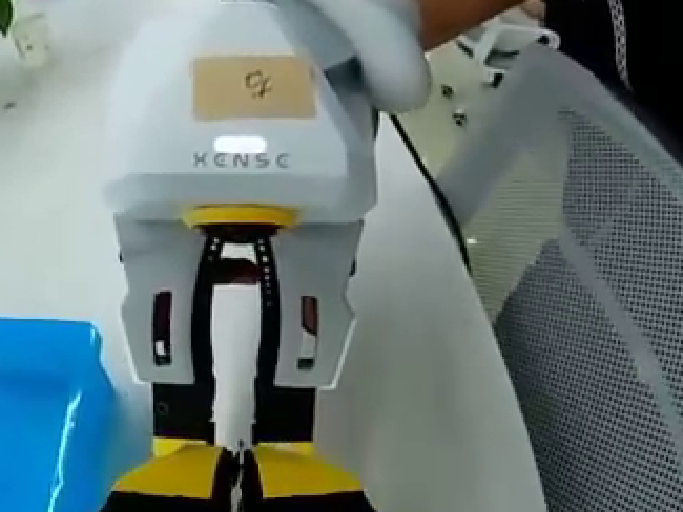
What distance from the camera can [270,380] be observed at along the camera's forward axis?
6.11 inches

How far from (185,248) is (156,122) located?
0.07 metres

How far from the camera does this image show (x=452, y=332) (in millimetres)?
280

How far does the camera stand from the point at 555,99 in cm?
29.6

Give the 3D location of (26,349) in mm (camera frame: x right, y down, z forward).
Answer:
(-166, 53, 191)

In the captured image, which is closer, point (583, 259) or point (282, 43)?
point (282, 43)

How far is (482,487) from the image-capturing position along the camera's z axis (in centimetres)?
21.0

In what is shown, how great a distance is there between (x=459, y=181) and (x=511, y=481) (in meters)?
0.25

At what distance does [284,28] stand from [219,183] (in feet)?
0.13

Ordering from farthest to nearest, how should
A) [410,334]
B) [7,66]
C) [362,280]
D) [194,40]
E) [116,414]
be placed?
[7,66], [362,280], [410,334], [116,414], [194,40]

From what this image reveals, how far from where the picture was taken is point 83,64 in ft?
1.80

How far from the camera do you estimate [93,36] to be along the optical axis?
65.4cm

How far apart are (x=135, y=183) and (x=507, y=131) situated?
318 mm

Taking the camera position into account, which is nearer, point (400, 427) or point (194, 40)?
point (194, 40)

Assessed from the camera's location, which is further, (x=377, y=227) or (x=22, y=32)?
(x=22, y=32)

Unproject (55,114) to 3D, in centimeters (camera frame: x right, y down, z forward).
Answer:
(-33.6, -17.6, 43.5)

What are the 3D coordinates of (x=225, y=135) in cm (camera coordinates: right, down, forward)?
(-2.2, -2.4, 8.3)

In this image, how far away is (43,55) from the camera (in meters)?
0.55

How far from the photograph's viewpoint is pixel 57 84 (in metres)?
0.49

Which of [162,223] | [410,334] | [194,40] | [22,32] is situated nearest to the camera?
[194,40]

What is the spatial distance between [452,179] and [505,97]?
8.7 cm

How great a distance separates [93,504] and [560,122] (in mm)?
385

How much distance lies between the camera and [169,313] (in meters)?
0.15
